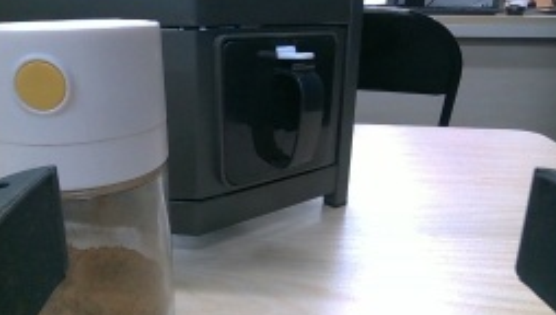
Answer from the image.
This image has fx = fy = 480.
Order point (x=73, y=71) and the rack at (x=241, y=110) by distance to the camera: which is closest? Point (x=73, y=71).
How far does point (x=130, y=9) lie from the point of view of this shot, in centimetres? Approx. 25.7cm.
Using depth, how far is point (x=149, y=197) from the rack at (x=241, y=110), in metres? Approx. 0.107m.
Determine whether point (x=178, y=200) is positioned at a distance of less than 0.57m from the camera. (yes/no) Yes.
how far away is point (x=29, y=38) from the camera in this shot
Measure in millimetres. Approx. 152mm.
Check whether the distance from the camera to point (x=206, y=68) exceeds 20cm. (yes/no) Yes.
